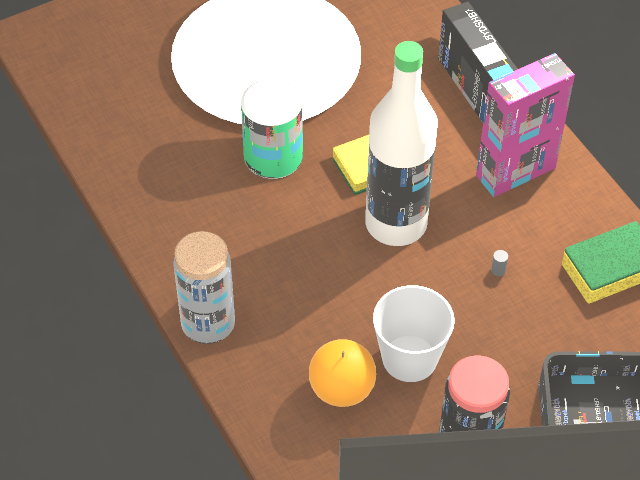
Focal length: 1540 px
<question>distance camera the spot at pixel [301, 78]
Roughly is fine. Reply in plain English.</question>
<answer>Estimated at 7 feet.</answer>
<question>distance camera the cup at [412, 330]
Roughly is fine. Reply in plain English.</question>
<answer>Estimated at 6 feet.</answer>
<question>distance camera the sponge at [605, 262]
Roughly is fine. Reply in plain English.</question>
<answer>Estimated at 6 feet.</answer>
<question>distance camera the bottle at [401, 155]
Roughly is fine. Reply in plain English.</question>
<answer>Estimated at 6 feet.</answer>
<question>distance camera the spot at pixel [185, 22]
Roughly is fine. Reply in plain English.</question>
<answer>Estimated at 7 feet.</answer>
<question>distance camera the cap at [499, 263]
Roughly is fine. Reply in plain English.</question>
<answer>Estimated at 6 feet.</answer>
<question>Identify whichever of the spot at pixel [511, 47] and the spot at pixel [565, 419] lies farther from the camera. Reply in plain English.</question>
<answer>The spot at pixel [511, 47] is the more distant one.</answer>
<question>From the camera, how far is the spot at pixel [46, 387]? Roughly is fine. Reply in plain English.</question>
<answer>It's roughly 8 feet from the lens.</answer>
